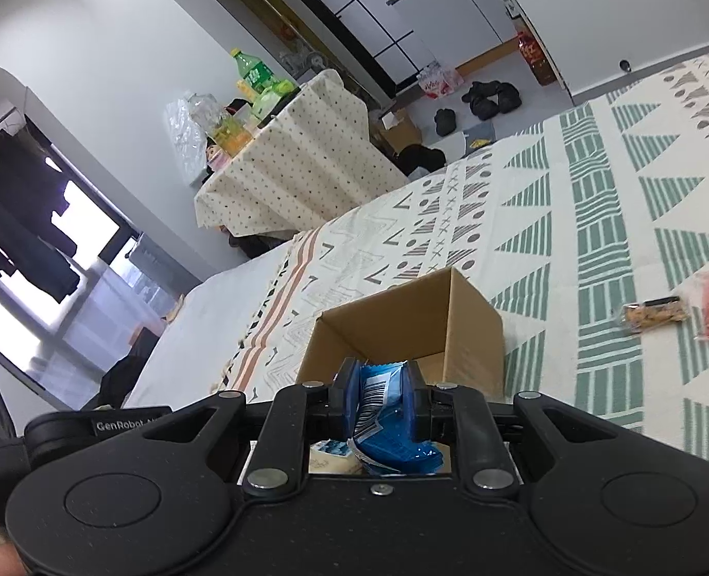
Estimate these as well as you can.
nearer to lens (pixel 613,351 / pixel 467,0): pixel 613,351
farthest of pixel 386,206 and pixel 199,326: pixel 199,326
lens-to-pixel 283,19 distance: 105 inches
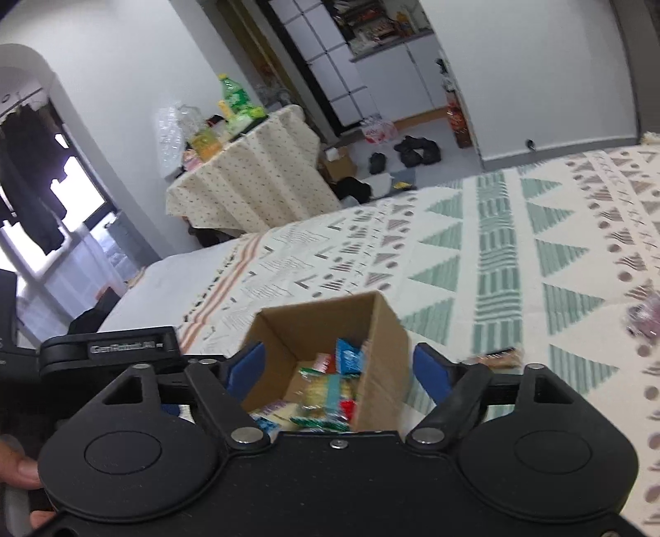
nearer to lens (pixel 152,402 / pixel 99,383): pixel 152,402
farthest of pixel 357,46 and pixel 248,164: pixel 357,46
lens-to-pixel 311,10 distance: 87 inches
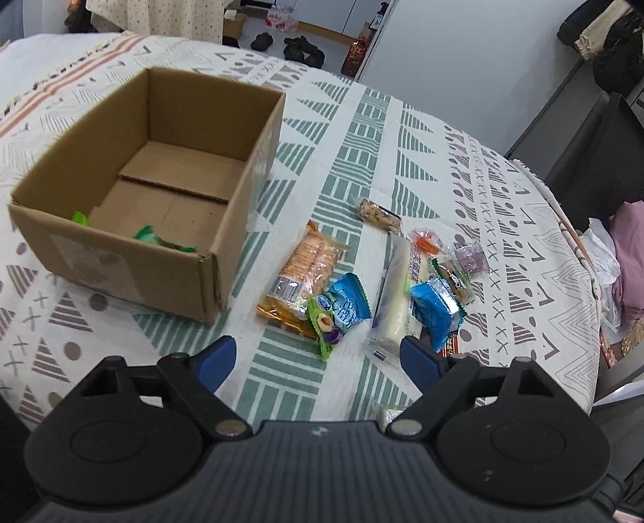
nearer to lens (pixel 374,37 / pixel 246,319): pixel 246,319
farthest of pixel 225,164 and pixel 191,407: pixel 225,164
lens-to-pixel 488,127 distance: 50 inches
